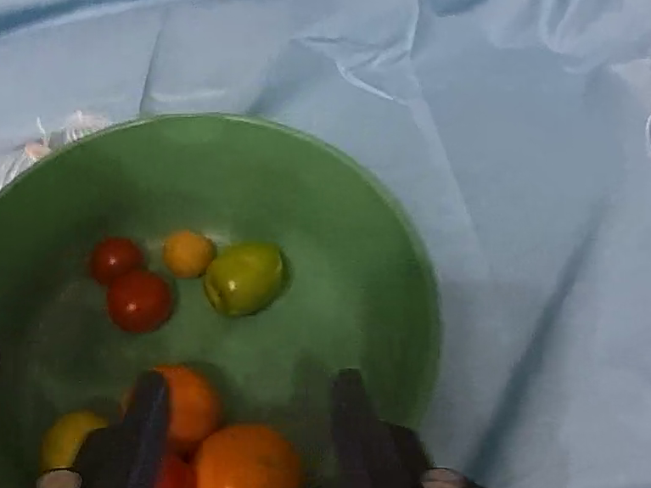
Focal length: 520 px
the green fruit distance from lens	24.7 cm
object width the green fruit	4.2 cm
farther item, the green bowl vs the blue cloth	The blue cloth
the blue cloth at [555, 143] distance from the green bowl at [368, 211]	22.6 cm
